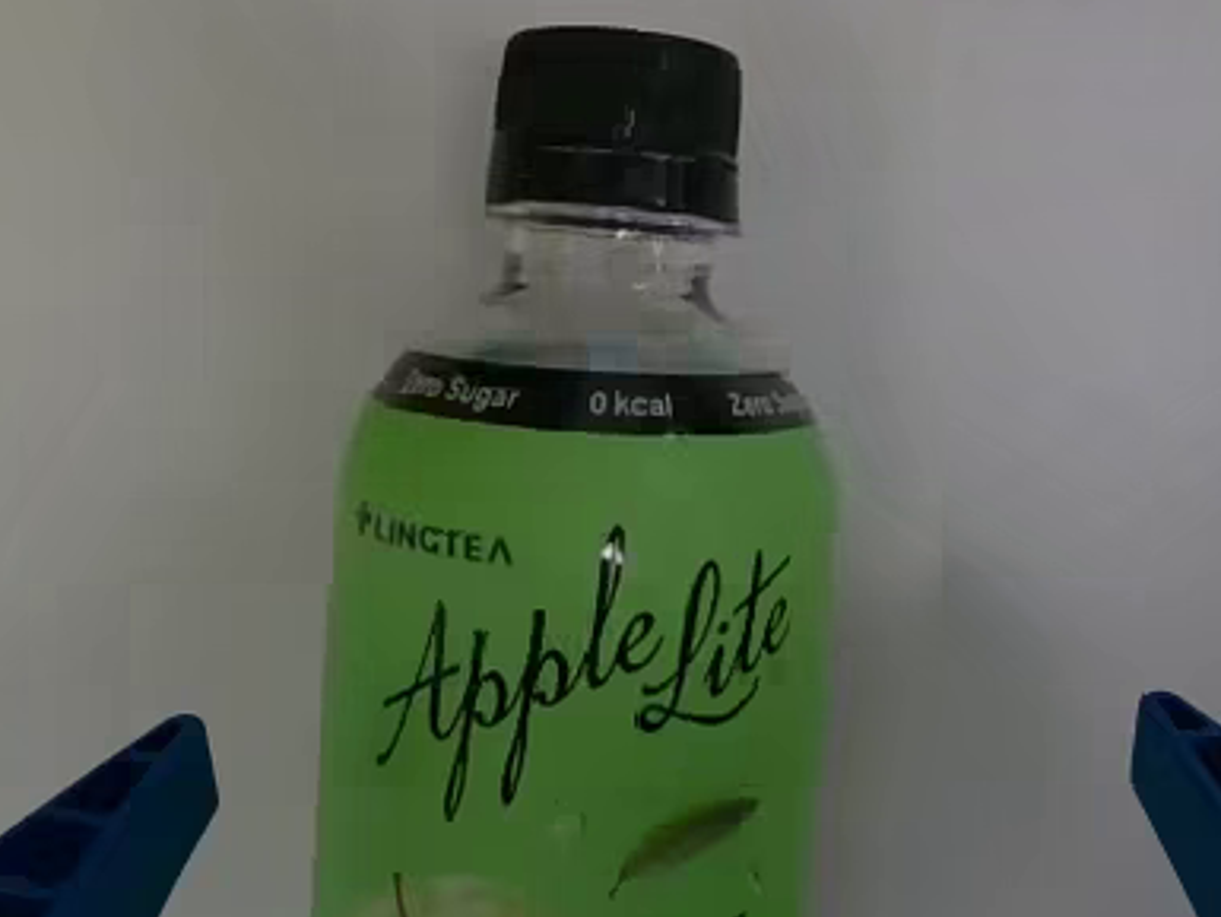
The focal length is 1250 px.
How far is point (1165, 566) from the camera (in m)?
0.18
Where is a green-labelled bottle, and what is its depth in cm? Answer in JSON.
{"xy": [566, 791], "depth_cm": 12.9}
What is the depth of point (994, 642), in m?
0.19
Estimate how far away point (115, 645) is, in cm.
19.6
